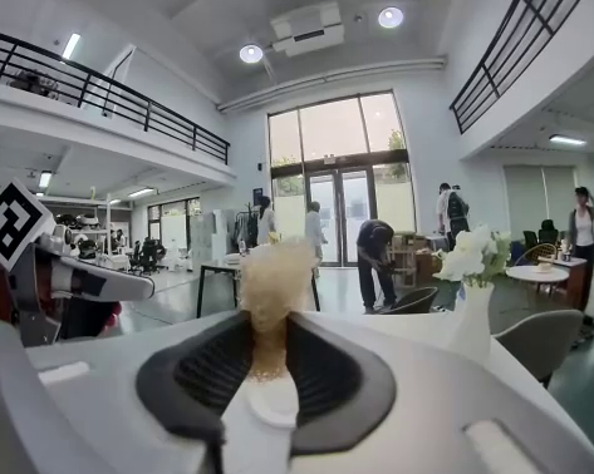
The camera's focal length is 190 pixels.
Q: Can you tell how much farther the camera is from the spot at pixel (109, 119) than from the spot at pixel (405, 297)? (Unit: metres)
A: 0.37m, approximately.
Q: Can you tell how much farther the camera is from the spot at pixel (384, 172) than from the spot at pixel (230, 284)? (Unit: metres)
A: 0.71m, approximately.
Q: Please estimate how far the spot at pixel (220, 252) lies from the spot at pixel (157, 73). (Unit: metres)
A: Just about 4.75m.
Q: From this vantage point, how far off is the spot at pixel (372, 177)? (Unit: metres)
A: It's 4.47m away.
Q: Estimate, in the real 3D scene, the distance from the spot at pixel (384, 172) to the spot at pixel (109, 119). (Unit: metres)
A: They're about 5.69m apart.
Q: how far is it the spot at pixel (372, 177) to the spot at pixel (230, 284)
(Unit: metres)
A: approx 4.13m
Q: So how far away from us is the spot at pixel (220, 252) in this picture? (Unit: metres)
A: 4.76m, roughly.
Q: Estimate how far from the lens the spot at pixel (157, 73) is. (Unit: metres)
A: Roughly 2.60m from the viewpoint.
